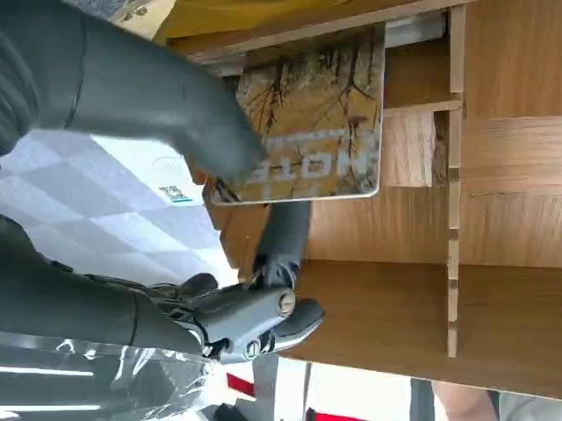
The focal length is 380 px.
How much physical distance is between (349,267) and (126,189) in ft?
6.51

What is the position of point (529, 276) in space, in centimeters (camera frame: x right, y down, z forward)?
(12.9, 3.5, 20.4)

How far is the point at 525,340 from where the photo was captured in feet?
0.61

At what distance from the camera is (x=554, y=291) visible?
0.643 ft

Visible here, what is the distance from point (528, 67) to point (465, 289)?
125mm

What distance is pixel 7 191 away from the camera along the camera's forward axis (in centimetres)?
230.0

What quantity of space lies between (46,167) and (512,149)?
2259 mm

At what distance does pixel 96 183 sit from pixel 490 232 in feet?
6.98

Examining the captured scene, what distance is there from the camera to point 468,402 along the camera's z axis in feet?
2.58

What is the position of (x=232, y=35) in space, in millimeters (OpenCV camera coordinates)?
(-17, -60, 128)

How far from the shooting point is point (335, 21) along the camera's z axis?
0.370ft

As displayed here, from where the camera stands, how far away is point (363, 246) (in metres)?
0.23

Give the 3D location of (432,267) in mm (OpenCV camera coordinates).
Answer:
(87, 33, 223)

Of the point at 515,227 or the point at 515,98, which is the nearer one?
the point at 515,98

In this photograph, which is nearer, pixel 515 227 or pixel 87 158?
pixel 515 227

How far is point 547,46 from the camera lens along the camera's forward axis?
0.381ft

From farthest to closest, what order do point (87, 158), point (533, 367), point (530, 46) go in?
point (87, 158) → point (533, 367) → point (530, 46)

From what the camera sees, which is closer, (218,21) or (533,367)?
(218,21)

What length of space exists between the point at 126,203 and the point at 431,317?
85.74 inches

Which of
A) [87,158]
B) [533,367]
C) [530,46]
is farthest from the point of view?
[87,158]

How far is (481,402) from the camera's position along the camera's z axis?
79.1 centimetres

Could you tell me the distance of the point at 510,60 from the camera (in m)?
0.12

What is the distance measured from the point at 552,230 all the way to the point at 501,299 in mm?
42
